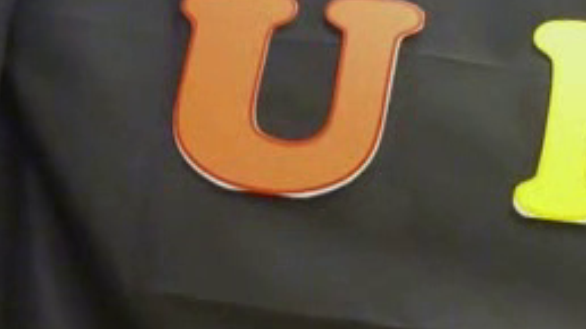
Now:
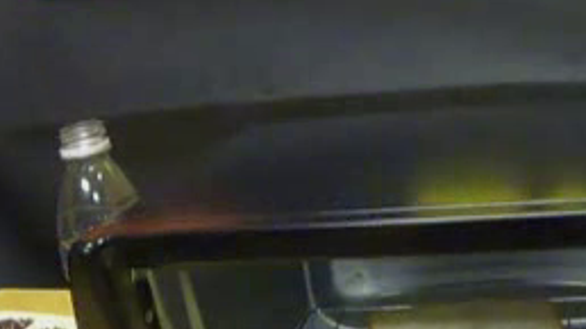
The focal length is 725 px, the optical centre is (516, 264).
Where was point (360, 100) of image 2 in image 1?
out of view
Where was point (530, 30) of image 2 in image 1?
out of view
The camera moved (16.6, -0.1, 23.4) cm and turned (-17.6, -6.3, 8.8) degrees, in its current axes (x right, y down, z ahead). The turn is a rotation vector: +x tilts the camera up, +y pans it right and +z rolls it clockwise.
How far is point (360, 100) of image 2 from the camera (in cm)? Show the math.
Same point in image 1: out of view, so can't triangulate
Depth ≈ 60.3 cm
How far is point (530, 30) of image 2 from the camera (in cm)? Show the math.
Same point in image 1: out of view, so can't triangulate
Depth ≈ 58.4 cm
